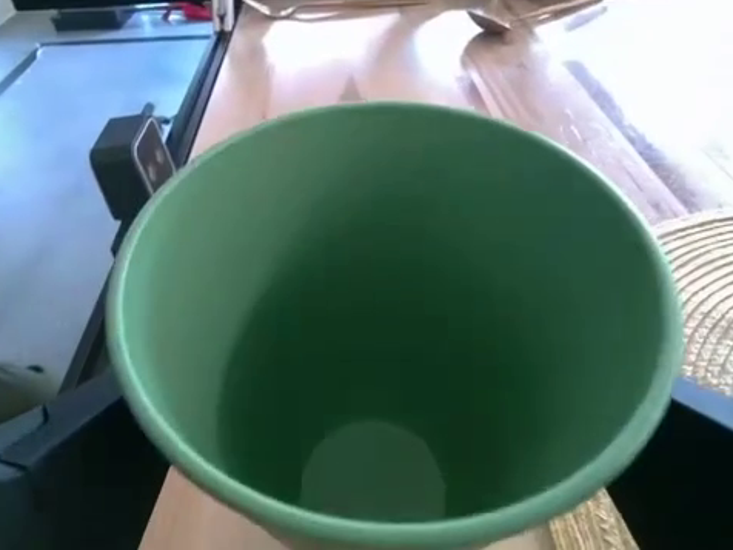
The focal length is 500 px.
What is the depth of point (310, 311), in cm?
13.4
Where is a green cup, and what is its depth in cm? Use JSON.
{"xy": [396, 325], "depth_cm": 13.8}
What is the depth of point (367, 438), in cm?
16.0
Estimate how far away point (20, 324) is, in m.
1.418
